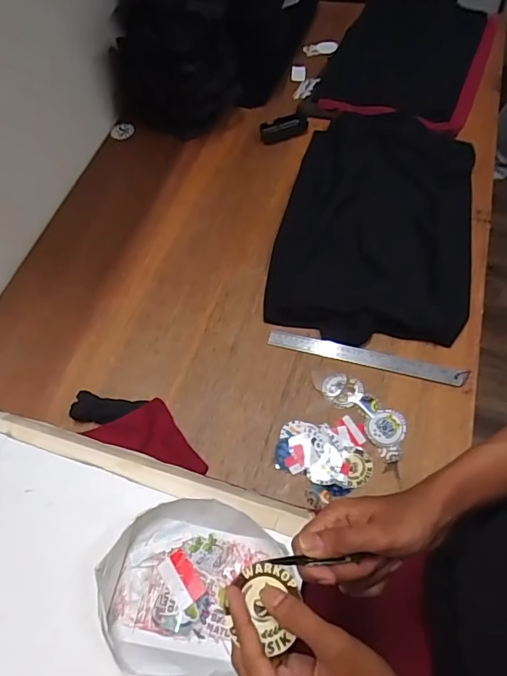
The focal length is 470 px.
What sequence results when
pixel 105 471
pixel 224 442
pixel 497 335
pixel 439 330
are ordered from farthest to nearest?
pixel 497 335
pixel 439 330
pixel 224 442
pixel 105 471

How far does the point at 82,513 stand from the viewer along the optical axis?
551 mm

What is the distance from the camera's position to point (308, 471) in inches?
28.46

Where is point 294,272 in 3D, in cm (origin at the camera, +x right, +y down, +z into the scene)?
(7.7, -12.3, 88.3)

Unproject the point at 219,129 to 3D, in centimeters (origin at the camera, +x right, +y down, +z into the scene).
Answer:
(-8.1, -49.7, 111.7)

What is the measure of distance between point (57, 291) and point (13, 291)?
119mm

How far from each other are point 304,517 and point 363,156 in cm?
80.0

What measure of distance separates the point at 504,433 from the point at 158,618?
0.387 m

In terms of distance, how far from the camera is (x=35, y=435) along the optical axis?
60.2cm

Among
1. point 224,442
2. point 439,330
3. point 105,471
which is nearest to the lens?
point 105,471

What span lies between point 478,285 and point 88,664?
32.55 inches

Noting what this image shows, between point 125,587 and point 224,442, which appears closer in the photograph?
point 125,587

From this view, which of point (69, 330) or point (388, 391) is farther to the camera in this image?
point (69, 330)

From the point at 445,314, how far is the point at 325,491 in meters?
0.384

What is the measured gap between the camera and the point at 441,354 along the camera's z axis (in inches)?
31.78

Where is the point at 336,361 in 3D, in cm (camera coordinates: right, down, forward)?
(14.3, 4.1, 81.3)

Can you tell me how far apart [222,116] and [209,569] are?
97.3cm

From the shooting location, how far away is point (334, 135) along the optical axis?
1.084m

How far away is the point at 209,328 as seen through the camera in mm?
855

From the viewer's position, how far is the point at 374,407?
76.5 centimetres

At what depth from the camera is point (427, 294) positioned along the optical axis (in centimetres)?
87.2

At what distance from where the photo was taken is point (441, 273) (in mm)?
903

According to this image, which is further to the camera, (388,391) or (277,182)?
(277,182)
